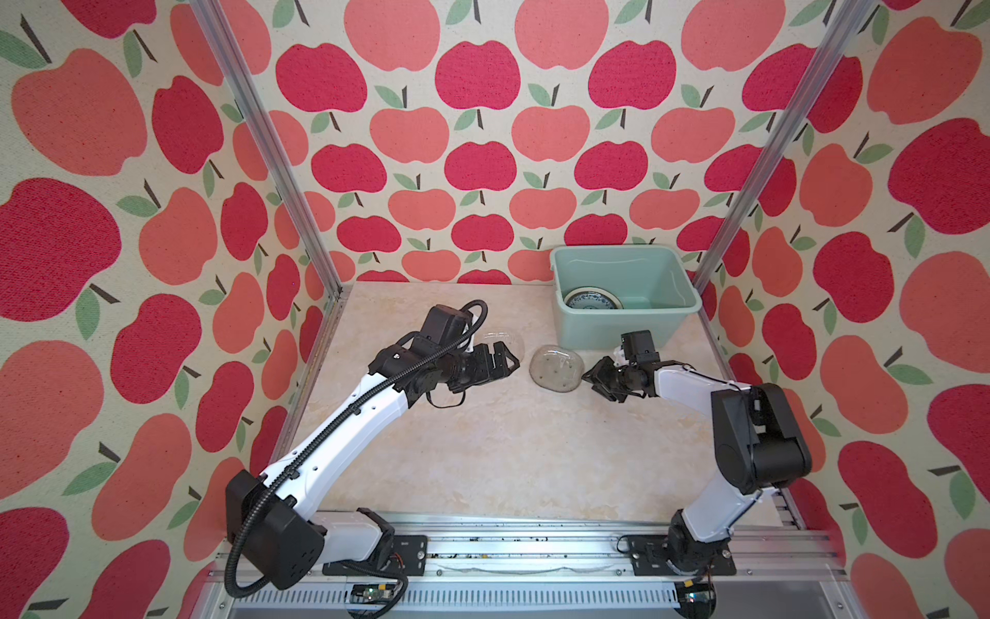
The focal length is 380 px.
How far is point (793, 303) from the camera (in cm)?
85.9
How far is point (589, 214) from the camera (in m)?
1.082
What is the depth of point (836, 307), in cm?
75.2
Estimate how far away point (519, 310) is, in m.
1.180
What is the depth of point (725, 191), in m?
0.998
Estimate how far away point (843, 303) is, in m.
0.737
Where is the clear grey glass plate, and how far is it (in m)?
(554, 368), 1.047 m
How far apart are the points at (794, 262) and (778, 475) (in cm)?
59.2
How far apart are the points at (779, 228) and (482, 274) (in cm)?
79.9
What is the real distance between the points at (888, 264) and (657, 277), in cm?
52.2
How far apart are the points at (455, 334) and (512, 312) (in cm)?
60.7
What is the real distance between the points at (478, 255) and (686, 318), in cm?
61.5
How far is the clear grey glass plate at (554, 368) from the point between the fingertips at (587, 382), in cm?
10.6
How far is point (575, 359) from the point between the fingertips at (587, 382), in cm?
9.1
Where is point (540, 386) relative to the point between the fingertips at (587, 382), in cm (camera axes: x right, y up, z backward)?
-12.0, -1.2, -1.0
